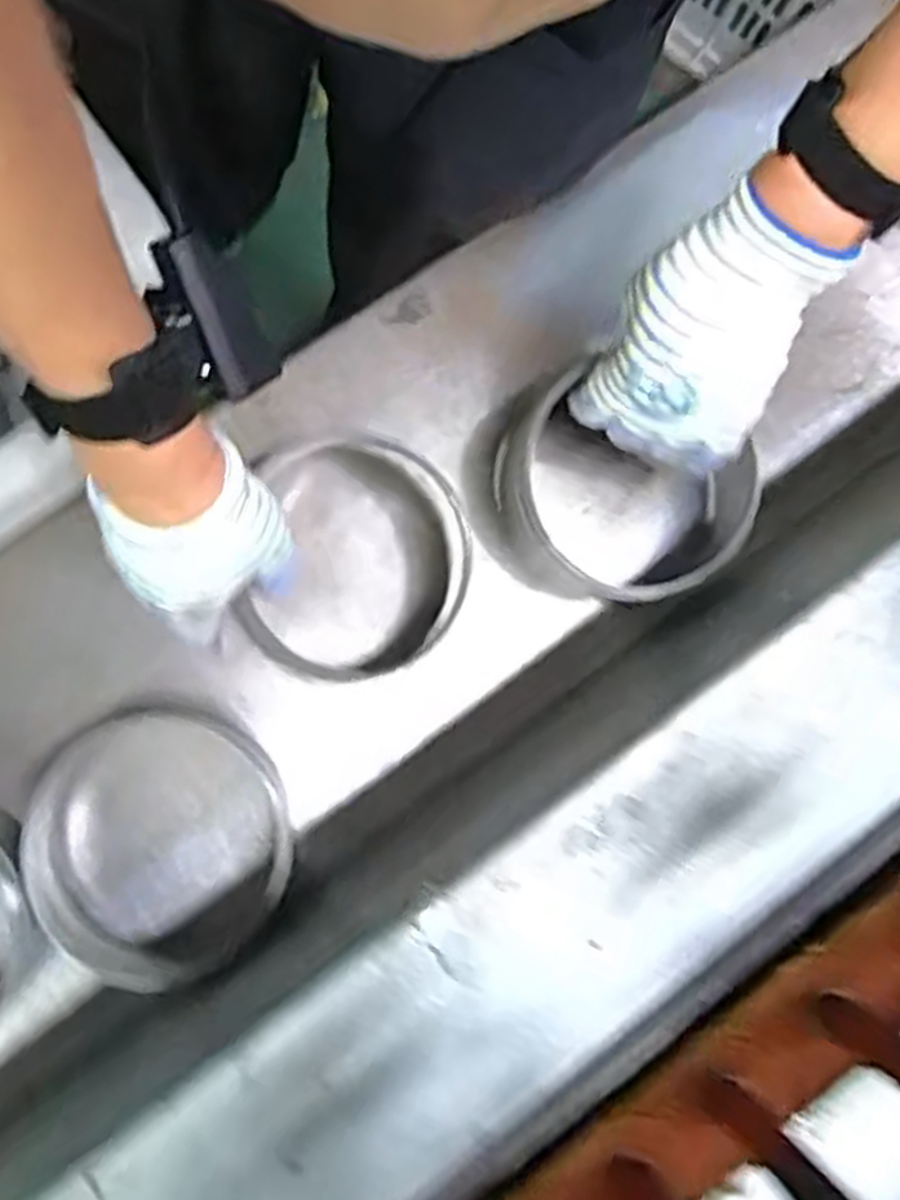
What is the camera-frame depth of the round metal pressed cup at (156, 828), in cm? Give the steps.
Edges: (162, 697), (162, 993)
Physical span parallel to the image plane ≈ 16.2 cm
Apparent span = 993 - 697 = 296 px
Focal length ≈ 990 px
Distance from the camera = focal length · physical span / apparent span = 990 · 16.2 / 296 = 54.2 cm
